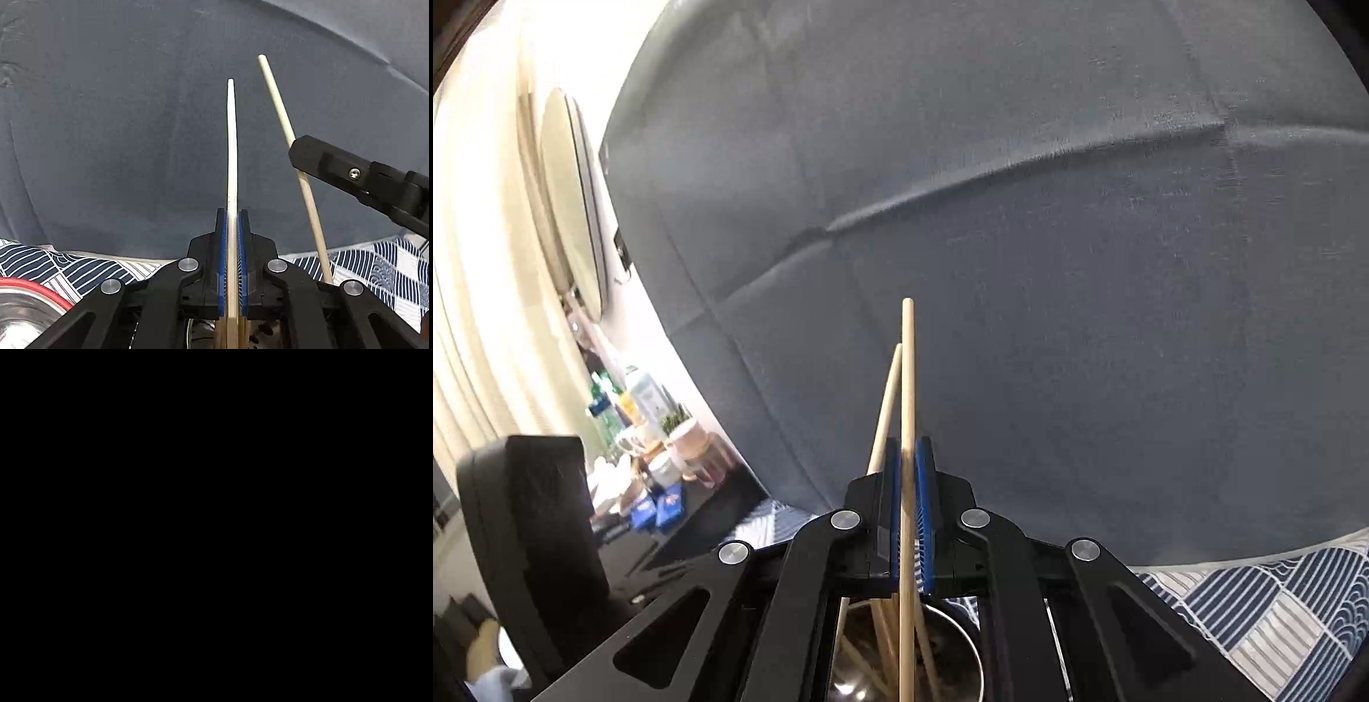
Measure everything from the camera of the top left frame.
> Depth to the blue-and-white patterned cloth seen at (41, 263), please. Tell me briefly.
Around 249 millimeters.
> Identify whichever of the spot at pixel (318, 137) and the spot at pixel (355, 263) lies farther from the camera. Tell me briefly.
My answer is the spot at pixel (355, 263).
> Next: depth of the spot at pixel (300, 87) minus depth of the spot at pixel (62, 10). Tell me briefly.
It's 74 millimeters deeper.
